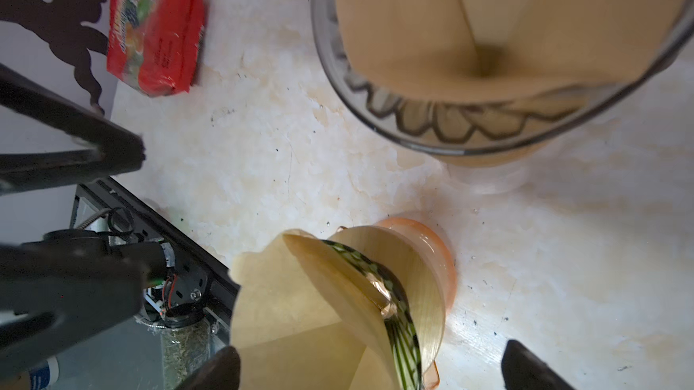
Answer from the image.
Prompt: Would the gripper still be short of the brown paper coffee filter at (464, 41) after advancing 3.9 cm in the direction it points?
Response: yep

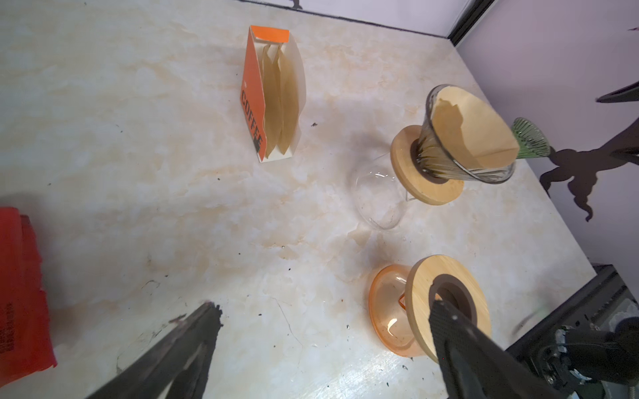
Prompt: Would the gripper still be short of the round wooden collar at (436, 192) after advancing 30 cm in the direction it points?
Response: nope

